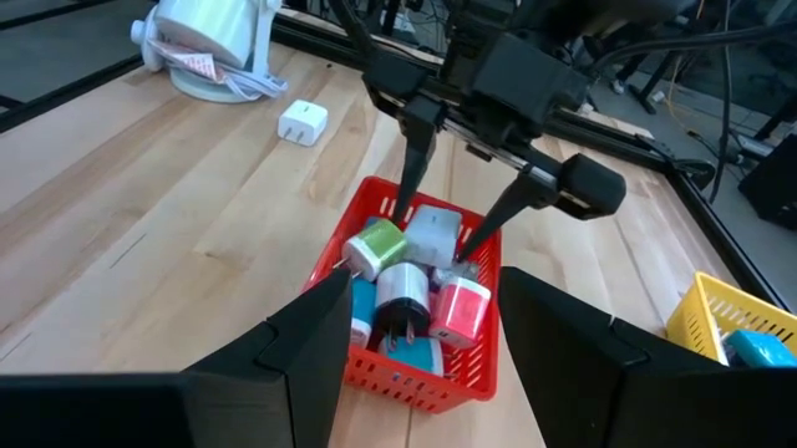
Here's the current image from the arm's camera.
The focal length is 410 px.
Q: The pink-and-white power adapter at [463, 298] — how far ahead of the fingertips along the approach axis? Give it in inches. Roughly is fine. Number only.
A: 5
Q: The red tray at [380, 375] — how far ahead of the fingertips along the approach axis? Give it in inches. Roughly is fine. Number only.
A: 3
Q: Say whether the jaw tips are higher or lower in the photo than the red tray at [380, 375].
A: Higher.
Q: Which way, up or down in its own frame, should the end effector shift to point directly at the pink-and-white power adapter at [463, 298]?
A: down
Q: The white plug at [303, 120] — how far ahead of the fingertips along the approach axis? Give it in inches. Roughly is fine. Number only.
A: 13
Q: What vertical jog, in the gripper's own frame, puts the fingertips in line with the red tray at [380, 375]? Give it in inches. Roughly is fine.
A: down 4
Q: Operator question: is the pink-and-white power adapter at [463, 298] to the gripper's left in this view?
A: No.
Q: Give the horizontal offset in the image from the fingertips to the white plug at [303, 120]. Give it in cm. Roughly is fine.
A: left 11
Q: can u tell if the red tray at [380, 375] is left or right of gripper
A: left
